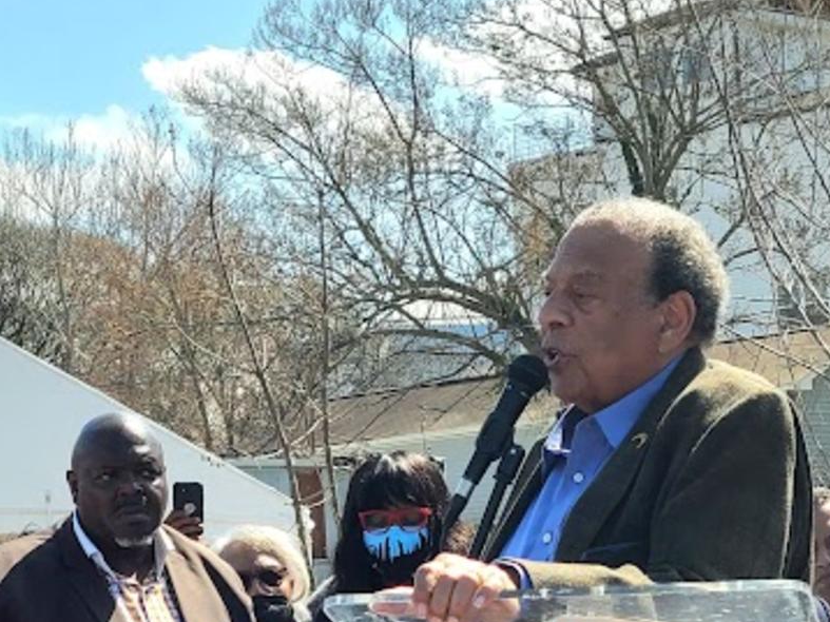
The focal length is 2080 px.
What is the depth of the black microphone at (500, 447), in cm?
347.5
